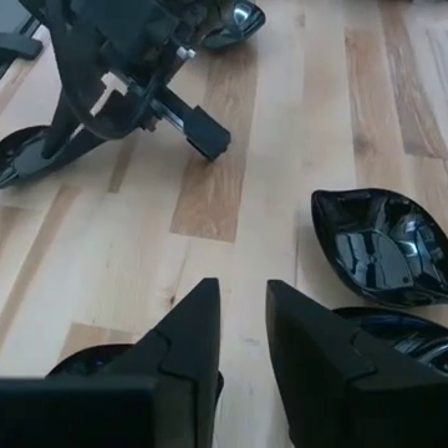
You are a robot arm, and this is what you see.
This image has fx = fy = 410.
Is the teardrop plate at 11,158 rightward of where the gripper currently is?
no
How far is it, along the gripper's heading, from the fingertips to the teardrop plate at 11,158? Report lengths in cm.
19.9
